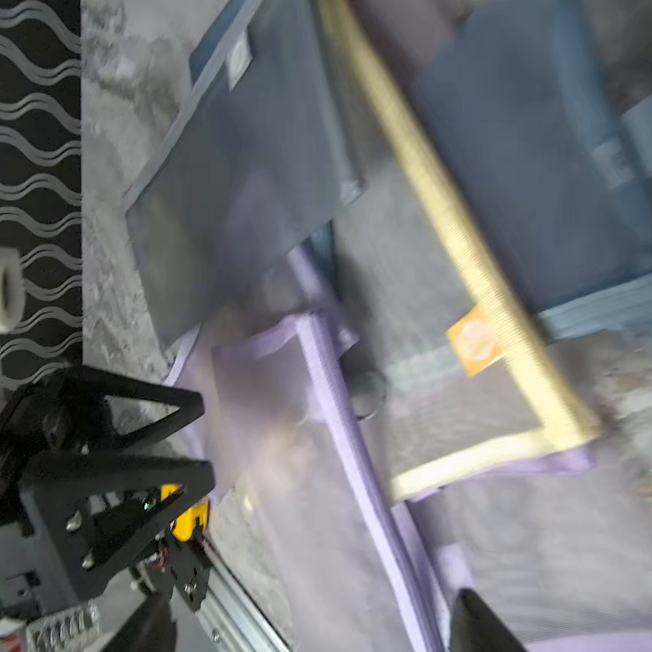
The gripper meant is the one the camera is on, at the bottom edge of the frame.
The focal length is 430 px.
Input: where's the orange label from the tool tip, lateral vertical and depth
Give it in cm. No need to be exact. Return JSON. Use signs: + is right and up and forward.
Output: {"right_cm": 6, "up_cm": 2, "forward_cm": 11}
